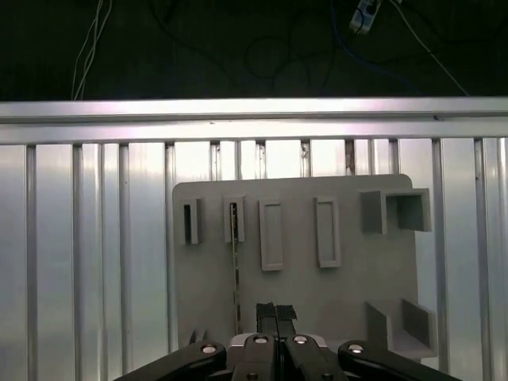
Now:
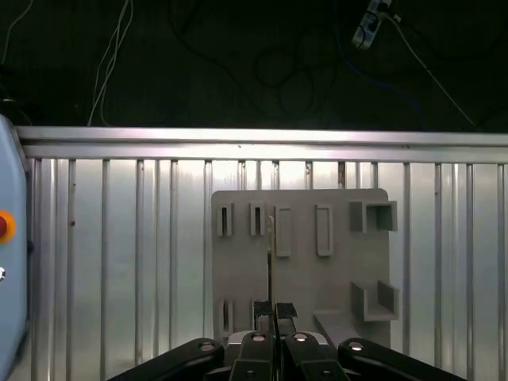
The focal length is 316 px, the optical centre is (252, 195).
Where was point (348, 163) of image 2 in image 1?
[357, 142]
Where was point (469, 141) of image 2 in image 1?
out of view
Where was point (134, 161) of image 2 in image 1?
[69, 146]
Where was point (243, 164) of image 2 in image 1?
[217, 147]
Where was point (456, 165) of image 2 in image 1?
[503, 140]
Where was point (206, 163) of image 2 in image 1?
[168, 146]
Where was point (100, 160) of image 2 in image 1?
[23, 146]
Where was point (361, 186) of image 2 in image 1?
[376, 171]
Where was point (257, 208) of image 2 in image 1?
[233, 204]
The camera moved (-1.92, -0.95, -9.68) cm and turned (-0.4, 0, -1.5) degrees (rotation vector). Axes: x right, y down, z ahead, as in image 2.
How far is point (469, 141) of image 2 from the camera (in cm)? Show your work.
In image 1: out of view, so can't triangulate
Depth ≈ 38.0 cm
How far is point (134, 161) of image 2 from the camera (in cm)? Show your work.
In image 1: (69, 146)
Lens distortion: small
With the camera's turn undone = (69, 146) rotated by (0.4, 0, 1.5) degrees = (70, 139)
Parallax in x = 70 − 134 = -64 px
Pixels from centre = 70 − 252 = -182 px
Depth = (focal length × move right − pixels from centre × move ahead) / parallax = (316 × (-1.92) − (-182) × (-9.68)) / (-64) = (-606.72 − 1761.76) / (-64) = -2368.48 / (-64) = 37.0 cm
